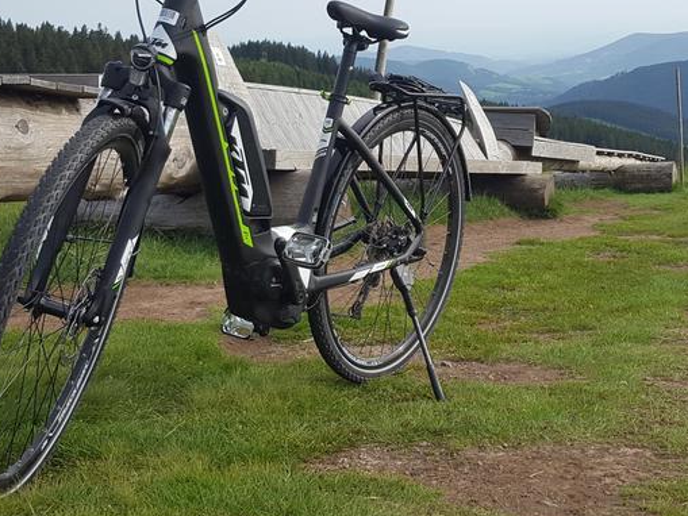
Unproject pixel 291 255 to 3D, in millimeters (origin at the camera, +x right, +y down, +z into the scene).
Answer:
(-221, -11, 4836)

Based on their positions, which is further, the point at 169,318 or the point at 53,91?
the point at 53,91

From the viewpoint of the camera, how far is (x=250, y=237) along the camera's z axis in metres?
4.76

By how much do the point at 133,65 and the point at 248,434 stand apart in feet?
5.10

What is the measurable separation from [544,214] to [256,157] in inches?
386

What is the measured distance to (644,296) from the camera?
26.4 feet

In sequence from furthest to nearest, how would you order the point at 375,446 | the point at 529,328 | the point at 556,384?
the point at 529,328, the point at 556,384, the point at 375,446

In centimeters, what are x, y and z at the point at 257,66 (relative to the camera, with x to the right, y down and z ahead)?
(-512, -1149, 6668)

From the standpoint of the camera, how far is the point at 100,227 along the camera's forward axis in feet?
13.8

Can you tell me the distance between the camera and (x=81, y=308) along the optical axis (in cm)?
408

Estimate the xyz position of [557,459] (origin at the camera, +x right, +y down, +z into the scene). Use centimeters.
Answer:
(84, 79, 433)

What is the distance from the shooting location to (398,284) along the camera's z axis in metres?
5.64

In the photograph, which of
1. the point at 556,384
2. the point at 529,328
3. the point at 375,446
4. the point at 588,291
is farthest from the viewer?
the point at 588,291

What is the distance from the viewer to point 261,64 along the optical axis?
6921 centimetres

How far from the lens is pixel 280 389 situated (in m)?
5.32

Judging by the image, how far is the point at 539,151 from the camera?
17.8 m

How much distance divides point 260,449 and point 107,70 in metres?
1.55

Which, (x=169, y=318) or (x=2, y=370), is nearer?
(x=2, y=370)

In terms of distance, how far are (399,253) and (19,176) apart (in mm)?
3563

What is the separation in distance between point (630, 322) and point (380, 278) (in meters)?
2.14

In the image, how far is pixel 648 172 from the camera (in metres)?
18.9

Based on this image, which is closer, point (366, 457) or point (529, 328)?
point (366, 457)

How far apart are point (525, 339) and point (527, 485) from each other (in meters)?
2.67
